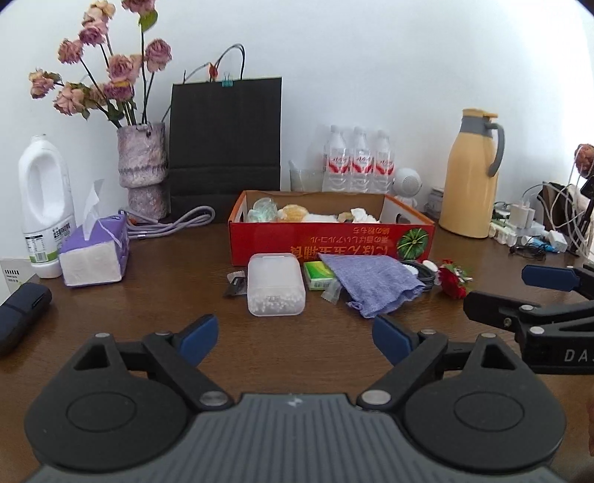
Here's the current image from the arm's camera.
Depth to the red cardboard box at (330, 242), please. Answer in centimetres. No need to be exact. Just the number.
40
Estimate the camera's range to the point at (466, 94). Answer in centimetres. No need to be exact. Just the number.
64
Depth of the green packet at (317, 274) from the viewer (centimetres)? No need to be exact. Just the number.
36
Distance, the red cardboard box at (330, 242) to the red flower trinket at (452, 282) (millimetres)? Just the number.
184
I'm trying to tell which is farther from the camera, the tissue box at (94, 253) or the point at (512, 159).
point at (512, 159)
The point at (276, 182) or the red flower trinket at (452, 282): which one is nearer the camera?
red flower trinket at (452, 282)
